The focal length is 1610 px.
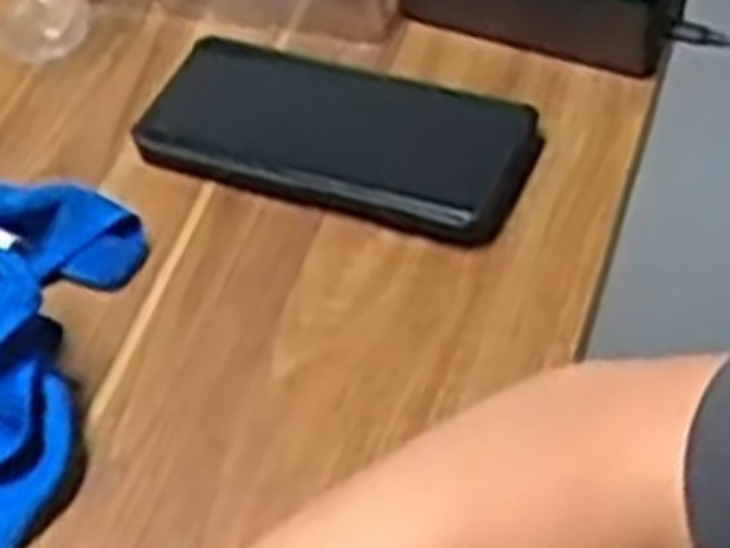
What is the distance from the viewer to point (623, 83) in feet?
2.455

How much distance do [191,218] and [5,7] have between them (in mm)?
193

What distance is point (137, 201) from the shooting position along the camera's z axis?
733 mm

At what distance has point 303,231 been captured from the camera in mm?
702

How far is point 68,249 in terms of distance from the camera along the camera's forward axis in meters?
0.680

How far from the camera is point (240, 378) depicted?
64.4 centimetres

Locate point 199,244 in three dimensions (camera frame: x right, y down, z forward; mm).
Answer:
(-71, -12, 690)

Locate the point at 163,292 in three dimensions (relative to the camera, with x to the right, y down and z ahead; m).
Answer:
(-0.085, 0.008, 0.674)

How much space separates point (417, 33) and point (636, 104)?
112 millimetres

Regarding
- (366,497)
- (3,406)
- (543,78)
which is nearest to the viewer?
(366,497)

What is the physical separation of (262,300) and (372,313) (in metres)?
0.046

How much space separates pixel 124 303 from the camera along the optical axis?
670 mm

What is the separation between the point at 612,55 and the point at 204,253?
213 millimetres

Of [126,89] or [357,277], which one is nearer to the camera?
[357,277]

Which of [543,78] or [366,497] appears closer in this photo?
[366,497]

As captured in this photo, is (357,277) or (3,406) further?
(357,277)

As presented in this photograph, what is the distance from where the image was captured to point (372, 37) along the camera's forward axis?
79.0 cm

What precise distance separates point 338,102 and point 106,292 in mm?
148

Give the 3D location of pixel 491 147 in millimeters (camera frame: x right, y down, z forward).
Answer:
(56, -56, 716)

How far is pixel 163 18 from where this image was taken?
0.812m

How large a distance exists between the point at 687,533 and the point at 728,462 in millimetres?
21

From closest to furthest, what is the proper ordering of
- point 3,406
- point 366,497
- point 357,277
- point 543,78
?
point 366,497 → point 3,406 → point 357,277 → point 543,78

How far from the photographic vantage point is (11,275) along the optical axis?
0.597 meters
